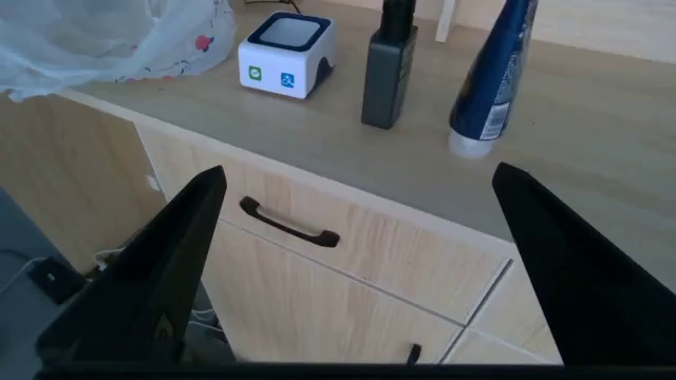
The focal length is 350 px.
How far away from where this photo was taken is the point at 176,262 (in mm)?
82

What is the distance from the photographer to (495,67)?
282mm

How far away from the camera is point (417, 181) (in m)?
0.34

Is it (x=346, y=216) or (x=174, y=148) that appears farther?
(x=174, y=148)

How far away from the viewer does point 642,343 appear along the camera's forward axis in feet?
0.21

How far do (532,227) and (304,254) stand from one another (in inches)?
14.24

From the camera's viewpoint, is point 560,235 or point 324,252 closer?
point 560,235

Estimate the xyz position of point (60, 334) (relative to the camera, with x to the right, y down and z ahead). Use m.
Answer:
(-0.049, 0.025, 0.061)

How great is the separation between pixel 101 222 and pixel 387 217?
4.350 feet

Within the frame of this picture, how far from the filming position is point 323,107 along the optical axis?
42.9 centimetres

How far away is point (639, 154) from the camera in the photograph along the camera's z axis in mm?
380

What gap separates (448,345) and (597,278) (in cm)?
40.4

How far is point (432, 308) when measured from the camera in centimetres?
39.5

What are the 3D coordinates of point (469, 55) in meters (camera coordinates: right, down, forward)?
(0.208, -0.211, 0.537)

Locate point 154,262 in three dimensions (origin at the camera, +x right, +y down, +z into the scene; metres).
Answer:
(-0.042, 0.017, 0.081)

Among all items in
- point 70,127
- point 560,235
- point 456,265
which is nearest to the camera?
point 560,235

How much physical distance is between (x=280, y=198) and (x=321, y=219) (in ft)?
0.17

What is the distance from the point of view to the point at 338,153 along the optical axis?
0.37 m

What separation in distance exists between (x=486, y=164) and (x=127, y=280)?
1.154 ft

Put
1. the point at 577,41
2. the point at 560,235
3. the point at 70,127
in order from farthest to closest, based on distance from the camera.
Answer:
the point at 70,127 → the point at 577,41 → the point at 560,235

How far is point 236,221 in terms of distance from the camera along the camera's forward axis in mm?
469

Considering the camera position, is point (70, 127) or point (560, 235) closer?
point (560, 235)

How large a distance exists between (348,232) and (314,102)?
0.17 meters
